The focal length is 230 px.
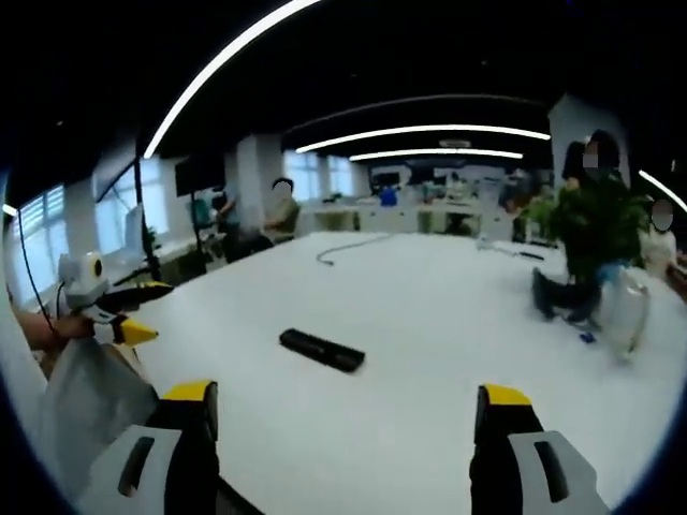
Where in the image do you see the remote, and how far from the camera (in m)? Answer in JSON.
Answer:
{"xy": [322, 350], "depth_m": 0.321}

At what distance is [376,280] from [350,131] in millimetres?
4682

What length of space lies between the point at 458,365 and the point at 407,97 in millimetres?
4068

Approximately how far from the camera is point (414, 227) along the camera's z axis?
2.59m

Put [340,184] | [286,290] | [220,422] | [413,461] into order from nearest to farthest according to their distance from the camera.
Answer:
[413,461]
[220,422]
[286,290]
[340,184]

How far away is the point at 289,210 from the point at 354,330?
211.5cm

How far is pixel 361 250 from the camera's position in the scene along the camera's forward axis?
0.88m

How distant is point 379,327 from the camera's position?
1.272 feet

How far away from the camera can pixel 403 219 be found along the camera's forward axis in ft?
8.67

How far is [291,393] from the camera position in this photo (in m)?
0.26

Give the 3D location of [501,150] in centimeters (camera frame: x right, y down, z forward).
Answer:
(334.4, -263.0, 342.9)

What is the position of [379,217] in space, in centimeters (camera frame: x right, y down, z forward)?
(44.6, -72.3, 278.7)

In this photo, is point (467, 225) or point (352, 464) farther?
point (467, 225)

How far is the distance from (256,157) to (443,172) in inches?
147.71

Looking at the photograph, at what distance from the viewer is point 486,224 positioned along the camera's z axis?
2160mm

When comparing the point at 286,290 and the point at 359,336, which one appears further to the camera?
the point at 286,290

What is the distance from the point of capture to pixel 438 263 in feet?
2.21

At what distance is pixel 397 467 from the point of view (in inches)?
6.03

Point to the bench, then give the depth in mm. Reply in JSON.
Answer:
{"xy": [451, 322], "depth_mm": 373}
